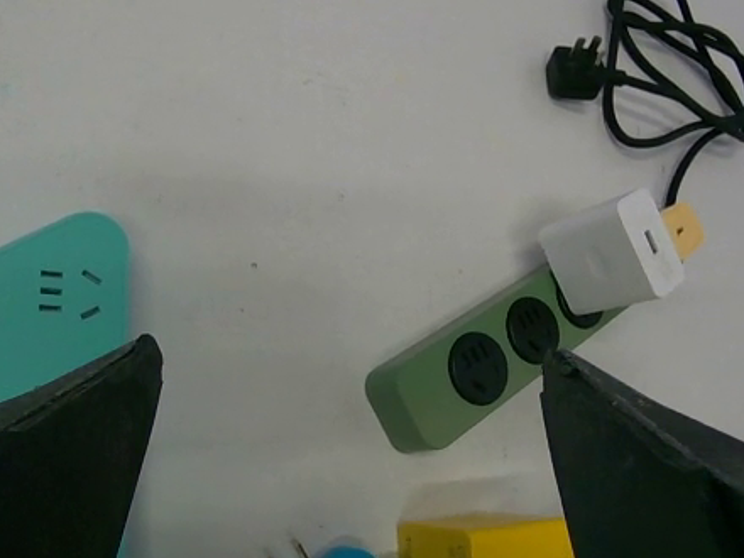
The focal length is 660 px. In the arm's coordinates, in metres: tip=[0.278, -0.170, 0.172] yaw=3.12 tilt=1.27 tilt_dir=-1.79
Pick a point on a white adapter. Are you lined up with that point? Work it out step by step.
White adapter: pixel (612, 252)
Where the gripper would land if it went straight down: (166, 427)
Offset right in the image ≈ 0.193 m
Offset up in the image ≈ 0.093 m
Image right, in the arm's axes = (cos(yaw), sin(yaw)) = (cos(3.12), sin(3.12)) = (-1.000, 0.022)
Image up, in the arm's axes = (-sin(yaw), cos(yaw)) = (-0.022, -1.000)
Move = offset right * image right + offset up * image up = 0.193 * (-1.000, 0.022) + 0.093 * (-0.022, -1.000) = (-0.195, -0.089) m
Target = tip + move = (0.278, -0.170) + (-0.195, -0.089) = (0.083, -0.259) m
Distance to move = sqrt((-0.195)^2 + (-0.089)^2) = 0.214 m
Lined up (within 0.02 m)? 0.214 >= 0.02, so no
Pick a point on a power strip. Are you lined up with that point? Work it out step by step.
Power strip: pixel (459, 374)
Where the gripper would land if it went straight down: (166, 427)
Offset right in the image ≈ 0.130 m
Offset up in the image ≈ 0.032 m
Image right, in the arm's axes = (cos(yaw), sin(yaw)) = (cos(3.12), sin(3.12)) = (-1.000, 0.022)
Image up, in the arm's axes = (-sin(yaw), cos(yaw)) = (-0.022, -1.000)
Move = offset right * image right + offset up * image up = 0.130 * (-1.000, 0.022) + 0.032 * (-0.022, -1.000) = (-0.131, -0.029) m
Target = tip + move = (0.278, -0.170) + (-0.131, -0.029) = (0.147, -0.199) m
Distance to move = sqrt((-0.131)^2 + (-0.029)^2) = 0.134 m
Lined up (within 0.02 m)? 0.134 >= 0.02, so no
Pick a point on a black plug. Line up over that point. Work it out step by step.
Black plug: pixel (575, 73)
Where the gripper would land if it went straight down: (166, 427)
Offset right in the image ≈ 0.235 m
Offset up in the image ≈ 0.246 m
Image right, in the arm's axes = (cos(yaw), sin(yaw)) = (cos(3.12), sin(3.12)) = (-1.000, 0.022)
Image up, in the arm's axes = (-sin(yaw), cos(yaw)) = (-0.022, -1.000)
Move = offset right * image right + offset up * image up = 0.235 * (-1.000, 0.022) + 0.246 * (-0.022, -1.000) = (-0.240, -0.241) m
Target = tip + move = (0.278, -0.170) + (-0.240, -0.241) = (0.038, -0.411) m
Distance to move = sqrt((-0.240)^2 + (-0.241)^2) = 0.340 m
Lined up already (within 0.02 m)? 0.340 >= 0.02, so no
